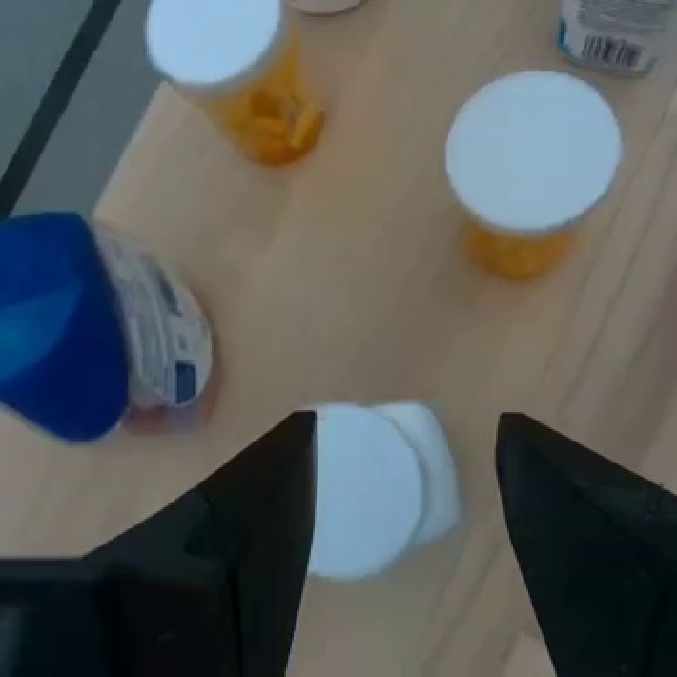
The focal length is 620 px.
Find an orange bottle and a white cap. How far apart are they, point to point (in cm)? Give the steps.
Orange bottle: at (218, 35), depth ≈ 18.5 cm
White cap: at (533, 143), depth ≈ 16.2 cm
Gap across the image ≈ 9.7 cm
Depth gap = 18.5 - 16.2 = 2.3 cm
Total distance = sqrt(gap across the image^2 + depth gap^2) = sqrt(9.7^2 + 2.3^2) = 10.0 cm
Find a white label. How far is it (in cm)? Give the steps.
Position in the image: (168, 332)
Edges: (146, 253), (179, 404)
Size in pixels = sqrt((179 - 146)^2 + (404 - 253)^2) = 155 px
Actual size ≈ 5.2 cm
Distance = focal length * actual size / size in pixels = 620 * 5.2 / 155 = 20.8 cm
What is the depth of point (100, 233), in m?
0.18
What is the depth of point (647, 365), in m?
0.35
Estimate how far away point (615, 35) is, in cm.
20.8
